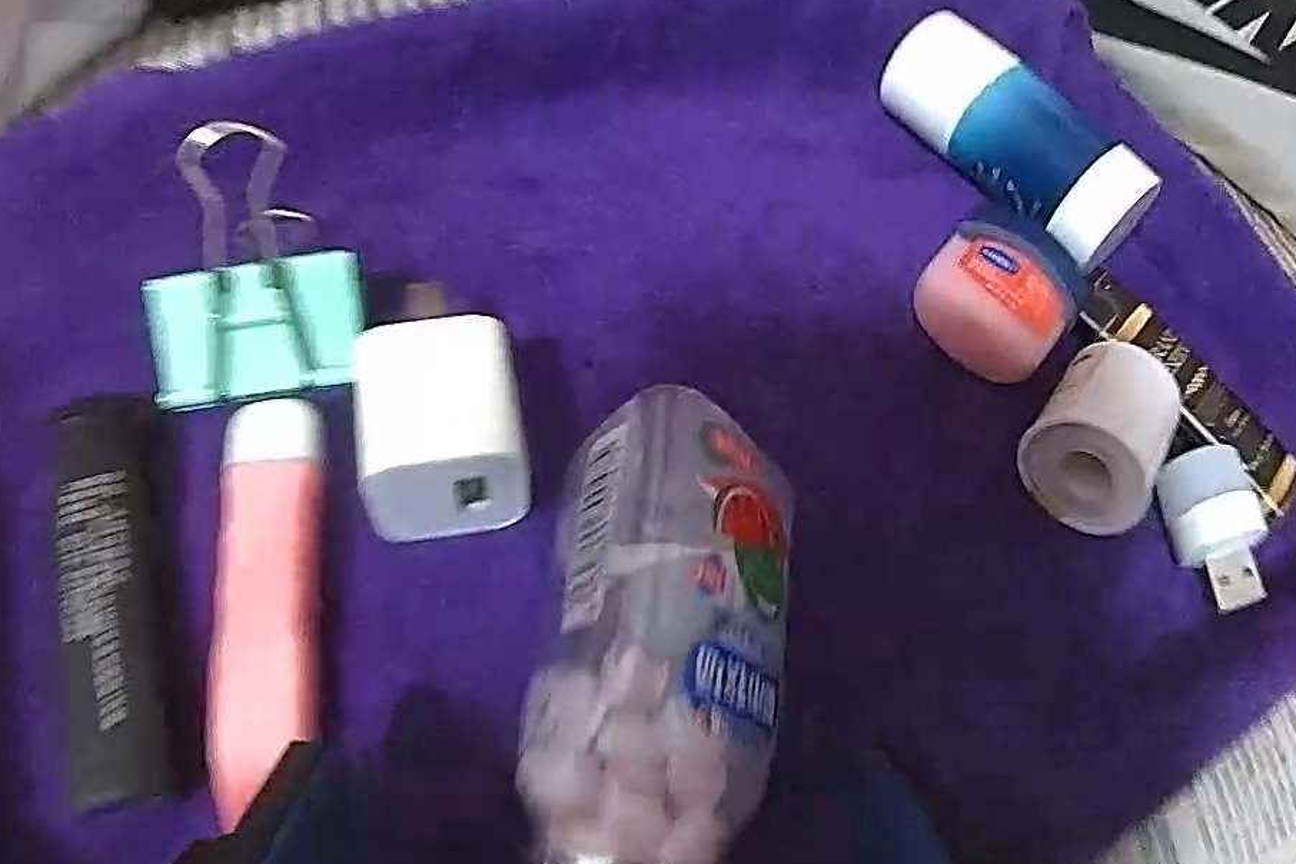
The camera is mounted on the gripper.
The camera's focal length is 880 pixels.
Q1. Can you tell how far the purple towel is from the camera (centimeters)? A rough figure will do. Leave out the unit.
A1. 20

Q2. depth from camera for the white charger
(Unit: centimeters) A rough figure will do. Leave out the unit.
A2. 14

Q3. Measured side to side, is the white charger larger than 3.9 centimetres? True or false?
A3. false

